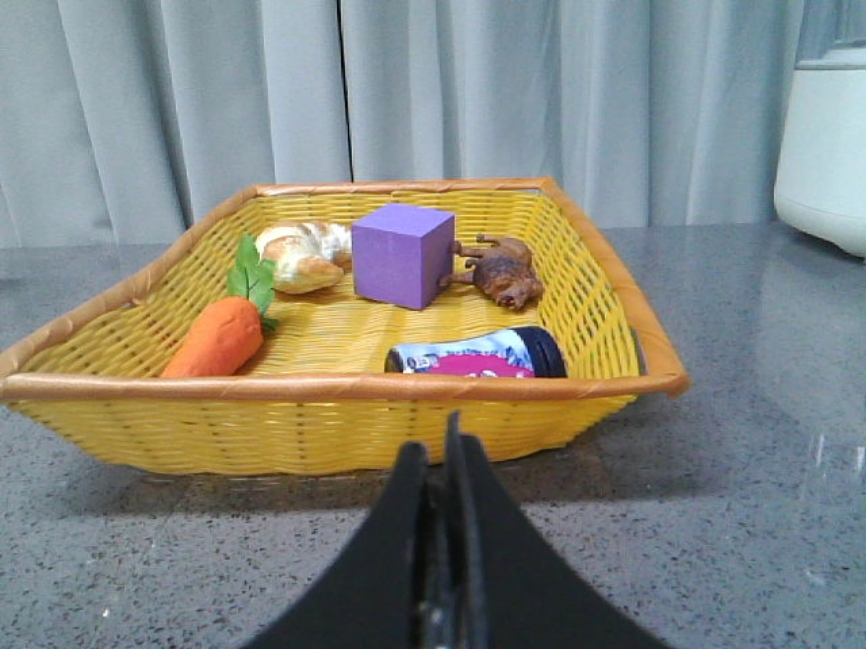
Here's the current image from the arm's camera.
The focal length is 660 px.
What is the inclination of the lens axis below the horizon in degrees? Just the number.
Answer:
21
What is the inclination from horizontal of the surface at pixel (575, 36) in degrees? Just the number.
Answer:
86
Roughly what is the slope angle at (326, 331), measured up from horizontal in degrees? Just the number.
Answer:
3
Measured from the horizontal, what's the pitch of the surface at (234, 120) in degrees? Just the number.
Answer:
90
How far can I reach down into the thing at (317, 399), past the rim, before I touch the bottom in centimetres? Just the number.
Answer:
7.0
